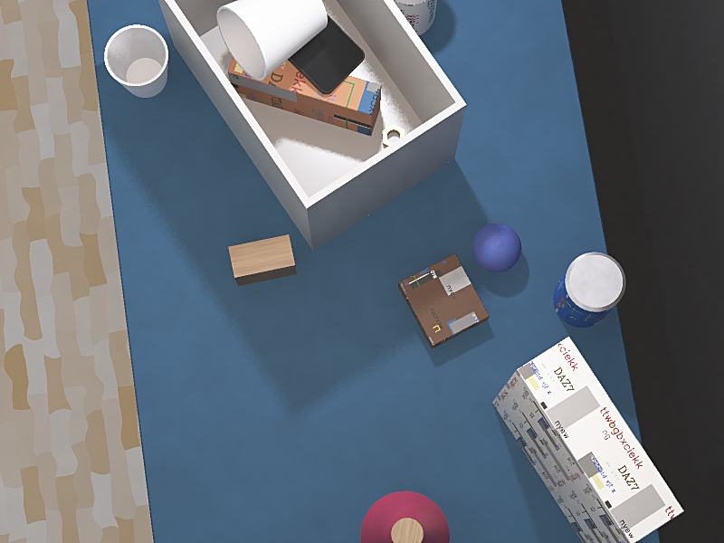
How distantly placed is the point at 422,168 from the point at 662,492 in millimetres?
499

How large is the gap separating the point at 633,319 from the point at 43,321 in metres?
0.902

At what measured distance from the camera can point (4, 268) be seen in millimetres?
2506

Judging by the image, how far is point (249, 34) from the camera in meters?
1.788

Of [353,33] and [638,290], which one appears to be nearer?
[353,33]

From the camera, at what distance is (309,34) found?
1.753 metres

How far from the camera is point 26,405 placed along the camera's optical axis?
2466mm

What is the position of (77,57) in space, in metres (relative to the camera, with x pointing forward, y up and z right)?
(2.571, 0.343, -0.456)

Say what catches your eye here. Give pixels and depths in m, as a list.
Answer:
- cup (138,60): 1.909 m

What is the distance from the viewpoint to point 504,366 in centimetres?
184.5

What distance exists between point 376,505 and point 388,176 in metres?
0.378

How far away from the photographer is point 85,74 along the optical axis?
256.5 centimetres

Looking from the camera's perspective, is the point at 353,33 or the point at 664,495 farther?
the point at 353,33

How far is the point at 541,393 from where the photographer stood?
5.048 ft

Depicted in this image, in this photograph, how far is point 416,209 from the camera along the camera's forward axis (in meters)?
1.879

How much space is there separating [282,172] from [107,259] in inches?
35.78

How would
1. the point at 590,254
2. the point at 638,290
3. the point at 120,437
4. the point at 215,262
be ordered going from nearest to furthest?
the point at 590,254, the point at 215,262, the point at 638,290, the point at 120,437

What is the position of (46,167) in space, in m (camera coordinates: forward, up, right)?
(2.537, 0.164, -0.499)
